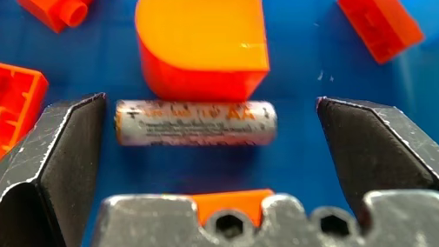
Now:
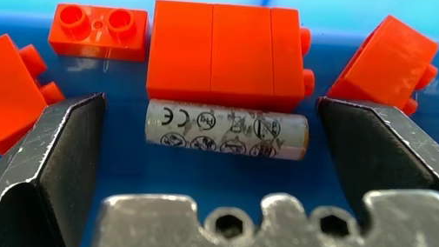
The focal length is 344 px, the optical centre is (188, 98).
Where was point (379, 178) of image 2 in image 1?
on the gripper
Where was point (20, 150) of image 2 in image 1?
on the gripper
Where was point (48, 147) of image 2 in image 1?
on the gripper
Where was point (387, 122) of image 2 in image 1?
on the gripper
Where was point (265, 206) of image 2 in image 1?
on the gripper
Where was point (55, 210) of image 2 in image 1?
on the gripper
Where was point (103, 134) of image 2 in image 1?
on the gripper
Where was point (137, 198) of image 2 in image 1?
on the gripper
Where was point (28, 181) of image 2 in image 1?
on the gripper
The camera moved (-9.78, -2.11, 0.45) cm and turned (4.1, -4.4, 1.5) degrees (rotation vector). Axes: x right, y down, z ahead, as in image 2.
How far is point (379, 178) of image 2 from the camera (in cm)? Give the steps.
Match in image 1: it moves with the camera, so can't triangulate
Depth ≈ 7.3 cm
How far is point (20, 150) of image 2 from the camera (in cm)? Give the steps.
Match in image 1: it moves with the camera, so can't triangulate
Depth ≈ 6.5 cm
